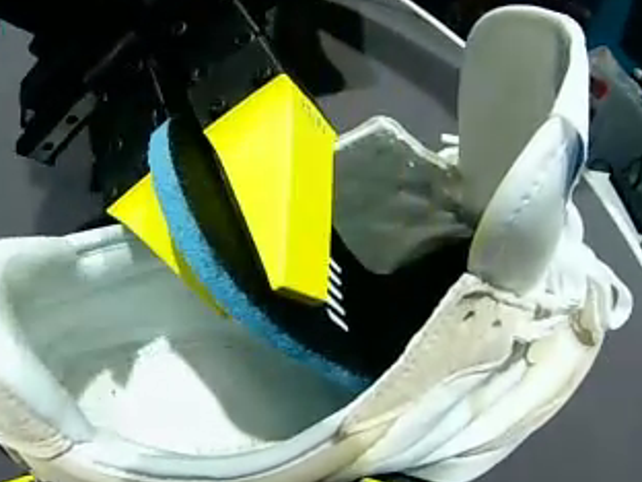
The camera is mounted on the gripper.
(1) Checking: how far is the point at (254,33) from the blue-edged insole seen at (194,250) (cm)? Tell me briefly.
Solution: Estimated: 5.2 cm.
(2) What's the distance to the point at (243,279) from the camera position (cm)? Tell me briefly.
Solution: Looks like 7.8 cm.
(3) I want to know how far the blue-edged insole seen at (194,250) is from the camera. Report lengths in cm. Tell me briefly.
Solution: Close to 7.7 cm.
(4) Depth estimate for the point at (19,359), please. Report lengths in cm. Tell me briefly.
Solution: 6.5 cm, roughly.
(5) Is the separation between the point at (254,33) and the camera under 20 cm? Reply YES or NO.
Solution: YES
(6) Give the depth of the point at (389,23) relative to the camera. Report lengths in cm. Tell me briefly.
Solution: Approximately 53.0 cm.
(7) How far is the point at (83,167) from where the picture was taken (cm)? Tell me briefly.
Solution: Roughly 25.1 cm.
